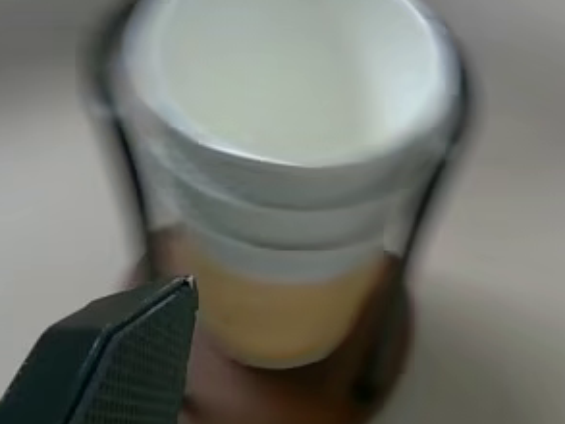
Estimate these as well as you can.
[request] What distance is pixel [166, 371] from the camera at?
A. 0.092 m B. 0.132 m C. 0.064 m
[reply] A
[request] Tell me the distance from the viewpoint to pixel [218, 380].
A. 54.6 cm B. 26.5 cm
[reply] B
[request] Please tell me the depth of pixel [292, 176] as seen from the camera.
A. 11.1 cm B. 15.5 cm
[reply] B
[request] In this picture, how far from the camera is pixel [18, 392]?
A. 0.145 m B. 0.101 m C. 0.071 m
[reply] C
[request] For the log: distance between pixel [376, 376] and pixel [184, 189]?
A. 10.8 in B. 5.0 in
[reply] B
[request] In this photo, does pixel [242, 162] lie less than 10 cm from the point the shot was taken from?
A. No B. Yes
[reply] A
